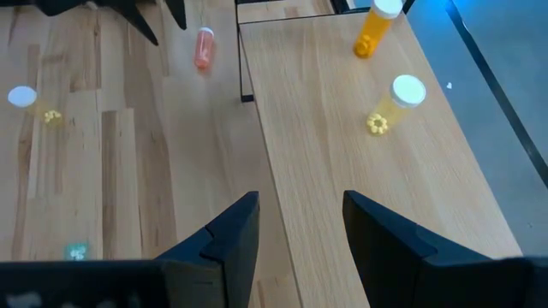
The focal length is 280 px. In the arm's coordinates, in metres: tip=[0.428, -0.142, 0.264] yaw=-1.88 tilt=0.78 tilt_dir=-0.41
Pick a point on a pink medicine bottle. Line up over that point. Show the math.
Pink medicine bottle: at (204, 41)
Spot straight below the gripper: (268, 254)
Error right in the picture ≈ -0.110 m
Error up in the picture ≈ 0.322 m
Picture right, in the arm's axes = (cos(yaw), sin(yaw)) = (cos(-1.88), sin(-1.88)) = (-0.304, -0.953)
Picture up, in the arm's axes = (-sin(yaw), cos(yaw)) = (0.953, -0.304)
Move = error right * picture right + error up * picture up = -0.110 * (-0.304, -0.953) + 0.322 * (0.953, -0.304) = (0.340, 0.007) m
New position = tip + move = (0.428, -0.142) + (0.340, 0.007) = (0.768, -0.135) m
Distance to move = sqrt(0.340^2 + 0.007^2) = 0.340 m
Lined up before moving (within 0.02 m)? 0.340 >= 0.02, so no
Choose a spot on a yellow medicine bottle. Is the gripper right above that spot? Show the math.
Yellow medicine bottle: at (404, 97)
Spot straight below the gripper: (268, 254)
Error right in the picture ≈ 0.090 m
Error up in the picture ≈ 0.097 m
Picture right, in the arm's axes = (cos(yaw), sin(yaw)) = (cos(-1.88), sin(-1.88)) = (-0.304, -0.953)
Picture up, in the arm's axes = (-sin(yaw), cos(yaw)) = (0.953, -0.304)
Move = error right * picture right + error up * picture up = 0.090 * (-0.304, -0.953) + 0.097 * (0.953, -0.304) = (0.065, -0.115) m
New position = tip + move = (0.428, -0.142) + (0.065, -0.115) = (0.493, -0.257) m
Distance to move = sqrt(0.065^2 + (-0.115)^2) = 0.132 m
Lined up (within 0.02 m)? 0.132 >= 0.02, so no
